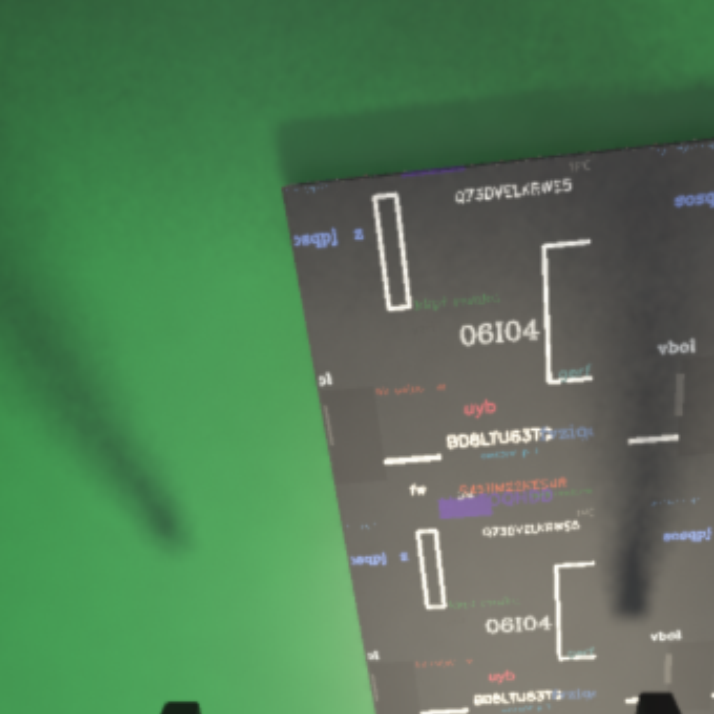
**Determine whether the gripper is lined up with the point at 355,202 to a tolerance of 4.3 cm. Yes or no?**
No.

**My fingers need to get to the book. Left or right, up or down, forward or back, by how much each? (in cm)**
4.3 cm to the right / 5.7 cm up / 1.6 cm forward.

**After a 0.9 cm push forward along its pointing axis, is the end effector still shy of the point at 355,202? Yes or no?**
Yes.

